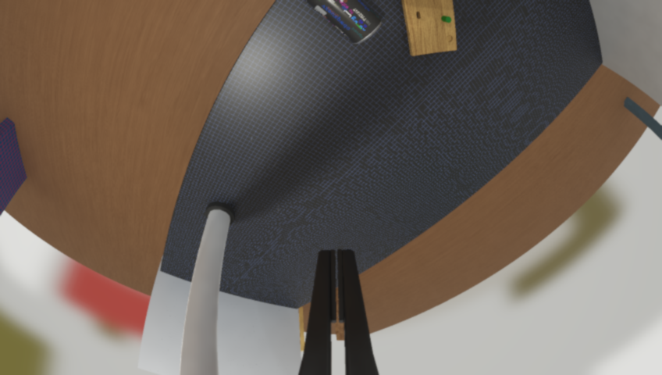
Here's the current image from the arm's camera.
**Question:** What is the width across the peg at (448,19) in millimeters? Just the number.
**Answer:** 13

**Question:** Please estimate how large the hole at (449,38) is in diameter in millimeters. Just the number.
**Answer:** 16

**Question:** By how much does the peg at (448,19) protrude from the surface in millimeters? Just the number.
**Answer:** 17

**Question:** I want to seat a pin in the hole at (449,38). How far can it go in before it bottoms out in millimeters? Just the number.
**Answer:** 5

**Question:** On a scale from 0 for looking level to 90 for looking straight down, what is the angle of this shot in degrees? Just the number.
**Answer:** 46

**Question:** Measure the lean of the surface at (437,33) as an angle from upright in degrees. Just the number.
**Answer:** 90

